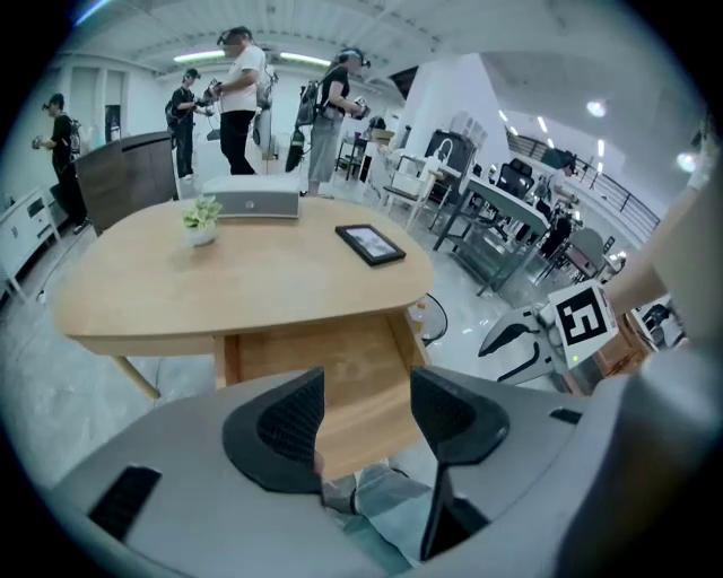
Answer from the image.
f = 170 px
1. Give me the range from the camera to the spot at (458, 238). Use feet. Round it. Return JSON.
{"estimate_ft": 5}
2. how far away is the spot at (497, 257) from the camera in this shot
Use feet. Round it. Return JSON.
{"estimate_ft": 5}
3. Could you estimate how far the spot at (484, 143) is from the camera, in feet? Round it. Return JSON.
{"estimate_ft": 9}
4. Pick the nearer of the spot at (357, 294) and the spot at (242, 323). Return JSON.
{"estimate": "spot at (242, 323)"}
